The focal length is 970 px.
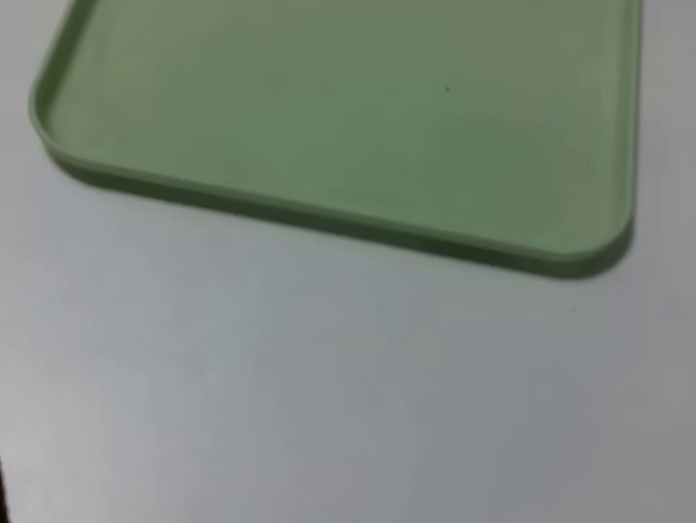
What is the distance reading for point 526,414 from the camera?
381 mm

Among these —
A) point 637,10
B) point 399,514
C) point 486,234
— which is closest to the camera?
point 399,514

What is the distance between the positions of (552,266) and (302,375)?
0.386 feet

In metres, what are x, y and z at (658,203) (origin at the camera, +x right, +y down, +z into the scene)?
(0.138, -0.026, 0.438)

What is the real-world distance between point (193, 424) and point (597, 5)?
0.29m

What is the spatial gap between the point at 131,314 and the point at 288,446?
83mm

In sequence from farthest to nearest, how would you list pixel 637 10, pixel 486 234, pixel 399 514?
pixel 637 10, pixel 486 234, pixel 399 514

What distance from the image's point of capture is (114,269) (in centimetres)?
39.8

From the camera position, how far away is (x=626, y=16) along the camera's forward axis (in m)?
0.49

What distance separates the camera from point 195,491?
1.161ft

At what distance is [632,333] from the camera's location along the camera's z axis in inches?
15.88

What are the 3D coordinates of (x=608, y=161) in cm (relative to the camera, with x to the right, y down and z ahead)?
(11.8, -4.5, 44.5)

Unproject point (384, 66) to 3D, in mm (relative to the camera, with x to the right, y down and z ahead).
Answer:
(18, -92, 463)

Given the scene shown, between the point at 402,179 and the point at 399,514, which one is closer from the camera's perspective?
the point at 399,514

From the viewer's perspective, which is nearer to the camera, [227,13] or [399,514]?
[399,514]

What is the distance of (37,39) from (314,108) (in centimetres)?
13.4

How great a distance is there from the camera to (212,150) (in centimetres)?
43.0

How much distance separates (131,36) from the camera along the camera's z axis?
0.46 meters

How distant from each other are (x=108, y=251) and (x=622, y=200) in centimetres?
22.2

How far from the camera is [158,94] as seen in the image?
44.3 cm

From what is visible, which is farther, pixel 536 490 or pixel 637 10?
pixel 637 10

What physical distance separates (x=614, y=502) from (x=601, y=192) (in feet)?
0.46

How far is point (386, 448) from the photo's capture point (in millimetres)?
369
